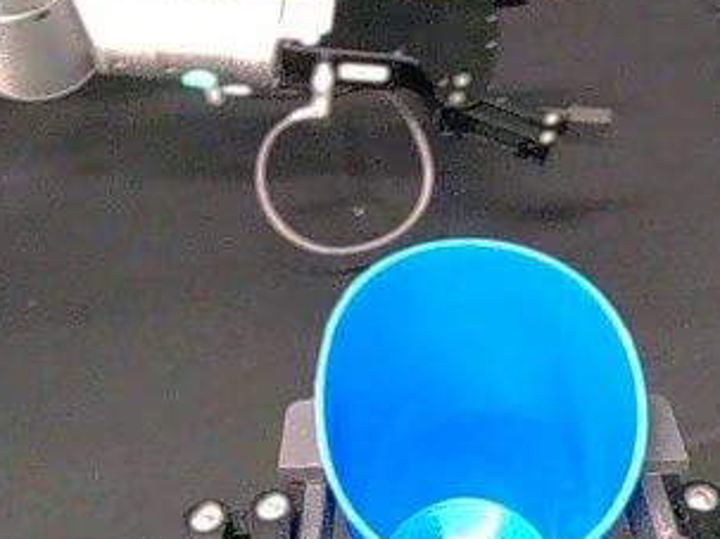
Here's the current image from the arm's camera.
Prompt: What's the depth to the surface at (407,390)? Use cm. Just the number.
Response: 20.2

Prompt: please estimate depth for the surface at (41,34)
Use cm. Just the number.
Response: 40.3

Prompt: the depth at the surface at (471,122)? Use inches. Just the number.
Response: 15.9

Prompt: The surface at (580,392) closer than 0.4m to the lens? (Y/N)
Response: Y.

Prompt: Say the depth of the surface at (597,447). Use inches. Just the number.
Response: 7.2

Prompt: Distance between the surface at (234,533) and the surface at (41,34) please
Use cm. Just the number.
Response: 30.5

